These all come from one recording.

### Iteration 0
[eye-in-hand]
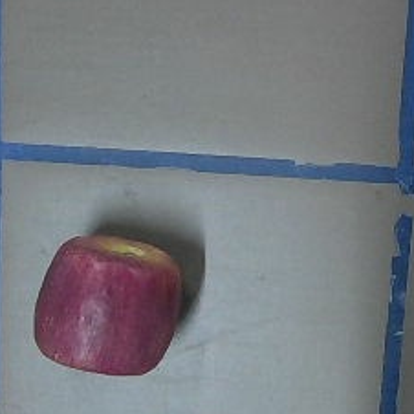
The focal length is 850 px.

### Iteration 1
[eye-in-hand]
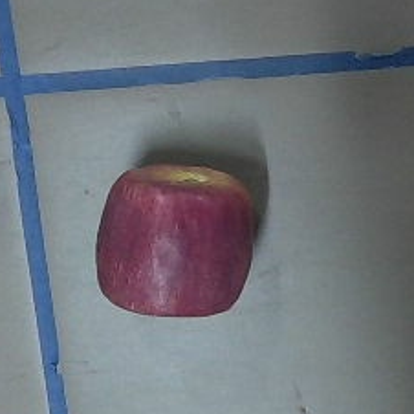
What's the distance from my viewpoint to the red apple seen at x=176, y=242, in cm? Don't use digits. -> thirty-eight centimetres
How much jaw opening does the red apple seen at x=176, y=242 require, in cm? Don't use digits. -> seven centimetres
